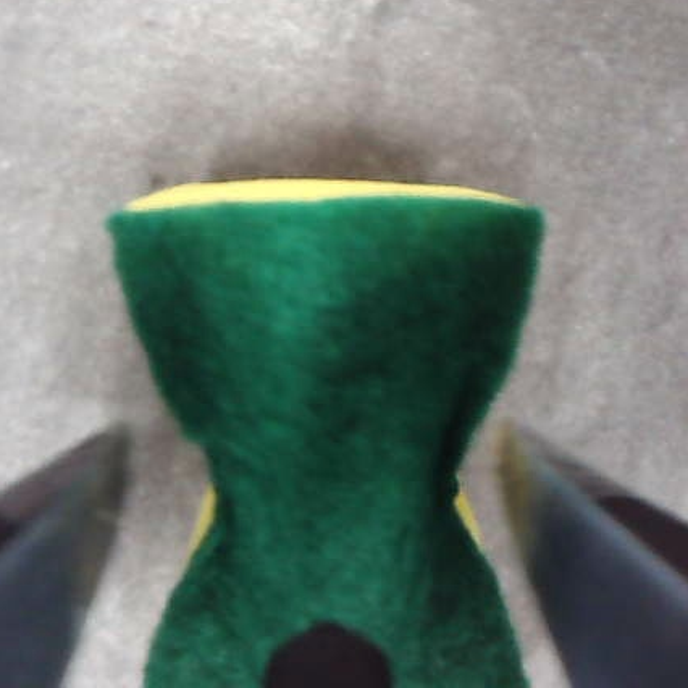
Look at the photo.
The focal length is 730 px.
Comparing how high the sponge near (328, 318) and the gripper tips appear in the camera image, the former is higher.
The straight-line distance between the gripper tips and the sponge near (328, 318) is 38 mm.
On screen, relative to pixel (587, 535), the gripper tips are higher.
